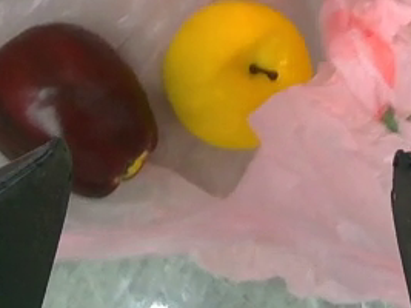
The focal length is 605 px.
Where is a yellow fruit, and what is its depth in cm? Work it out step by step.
Pixel: (234, 74)
Edge pixels: (187, 129), (278, 11)
Size in pixels = √((278 − 187)² + (129 − 11)²) = 149 px
Physical size ≈ 7.9 cm
Depth = focal length × physical size ÷ size in pixels = 605 × 7.9 ÷ 149 = 32.1 cm
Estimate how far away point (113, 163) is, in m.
0.28
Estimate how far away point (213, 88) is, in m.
0.31
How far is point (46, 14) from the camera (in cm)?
34.1
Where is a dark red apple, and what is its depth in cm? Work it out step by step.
Pixel: (67, 105)
Edge pixels: (6, 44), (126, 177)
Size in pixels = √((126 − 6)² + (177 − 44)²) = 179 px
Physical size ≈ 8.3 cm
Depth = focal length × physical size ÷ size in pixels = 605 × 8.3 ÷ 179 = 28.1 cm
